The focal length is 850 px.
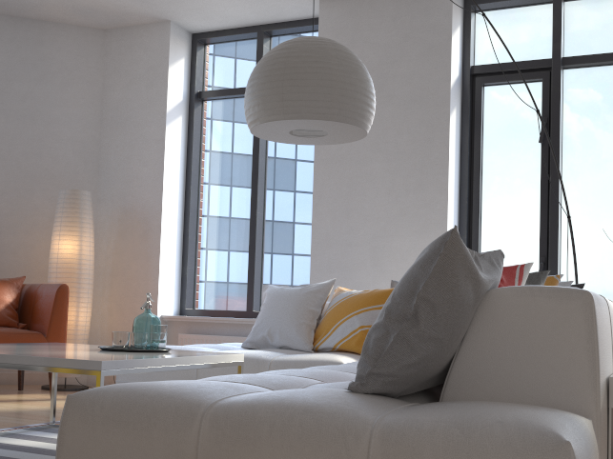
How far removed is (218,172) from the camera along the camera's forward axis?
23.3 feet

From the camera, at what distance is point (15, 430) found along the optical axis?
13.0 feet

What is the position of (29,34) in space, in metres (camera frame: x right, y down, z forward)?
(-2.28, -1.60, 6.90)

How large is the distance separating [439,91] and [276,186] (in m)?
1.60

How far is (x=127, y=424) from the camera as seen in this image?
6.56ft

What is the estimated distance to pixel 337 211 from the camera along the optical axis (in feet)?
20.2

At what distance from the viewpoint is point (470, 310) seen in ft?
7.14

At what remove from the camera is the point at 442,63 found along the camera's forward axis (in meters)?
5.97

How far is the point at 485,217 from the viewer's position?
6.21 meters

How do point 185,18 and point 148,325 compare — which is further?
point 185,18

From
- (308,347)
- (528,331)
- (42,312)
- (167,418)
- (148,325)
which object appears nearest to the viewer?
(167,418)

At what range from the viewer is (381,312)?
2210mm

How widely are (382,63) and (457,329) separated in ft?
13.9

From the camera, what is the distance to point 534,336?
7.09 feet

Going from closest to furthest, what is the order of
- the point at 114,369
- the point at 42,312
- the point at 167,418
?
the point at 167,418, the point at 114,369, the point at 42,312

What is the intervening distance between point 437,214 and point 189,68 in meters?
2.61

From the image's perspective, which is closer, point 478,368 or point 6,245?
point 478,368

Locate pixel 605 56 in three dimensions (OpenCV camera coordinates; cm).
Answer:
(204, -118, 595)

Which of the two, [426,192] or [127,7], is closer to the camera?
[426,192]

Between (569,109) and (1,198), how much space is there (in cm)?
438

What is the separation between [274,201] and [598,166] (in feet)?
8.06

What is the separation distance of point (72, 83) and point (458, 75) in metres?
3.15

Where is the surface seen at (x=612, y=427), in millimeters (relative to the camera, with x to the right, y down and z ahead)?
(805, 522, 2258)
